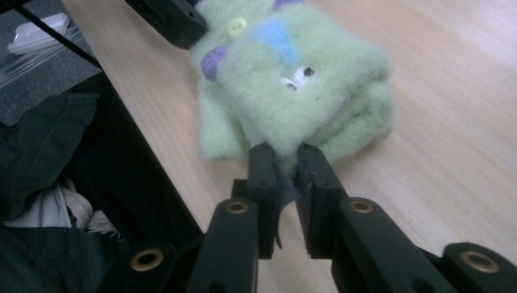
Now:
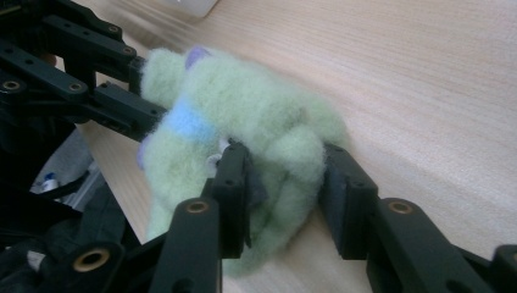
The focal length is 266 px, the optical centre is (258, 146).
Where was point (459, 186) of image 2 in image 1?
[450, 172]
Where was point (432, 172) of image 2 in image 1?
[434, 159]
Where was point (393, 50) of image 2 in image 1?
[423, 66]
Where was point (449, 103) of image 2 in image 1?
[454, 116]
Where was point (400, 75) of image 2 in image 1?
[425, 86]
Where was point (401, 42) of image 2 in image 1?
[430, 62]
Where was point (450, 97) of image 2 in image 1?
[456, 112]
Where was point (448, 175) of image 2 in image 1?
[444, 163]
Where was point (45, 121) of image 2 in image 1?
moved
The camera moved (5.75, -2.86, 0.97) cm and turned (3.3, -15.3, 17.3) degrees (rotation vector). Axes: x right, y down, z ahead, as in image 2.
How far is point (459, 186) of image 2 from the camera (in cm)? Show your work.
Same point in image 1: (450, 172)
Lens distortion: small
Without the rotation = (450, 172) rotated by (-3.3, 15.3, -17.3) degrees = (589, 109)
Parallax in x = 589 - 459 = 130 px
Pixels from centre = 589 - 258 = 331 px
Depth = (focal length * move right - pixels from centre * move ahead) / parallax = (266 * 5.75 - 331 * 0.97) / 130 = (1529.5 - 321.07) / 130 = 1208.43 / 130 = 9.3 cm
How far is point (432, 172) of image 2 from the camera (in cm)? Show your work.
Same point in image 1: (434, 159)
Lens distortion: small
Without the rotation = (434, 159) rotated by (-3.3, 15.3, -17.3) degrees = (557, 100)
Parallax in x = 557 - 432 = 125 px
Pixels from centre = 557 - 258 = 299 px
Depth = (focal length * move right - pixels from centre * move ahead) / parallax = (266 * 5.75 - 299 * 0.97) / 125 = (1529.5 - 290.03) / 125 = 1239.47 / 125 = 9.9 cm
